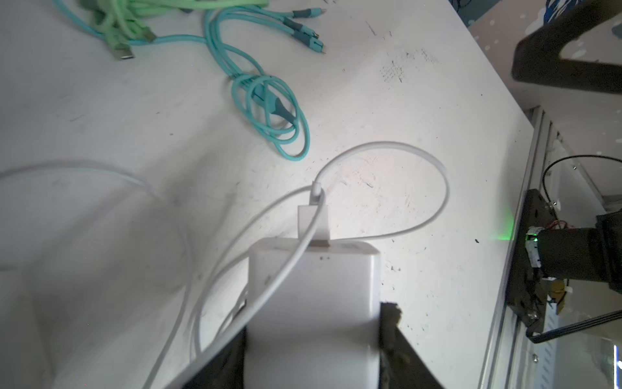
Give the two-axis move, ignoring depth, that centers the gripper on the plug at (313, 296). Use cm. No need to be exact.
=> 0 centimetres right / 2 centimetres up
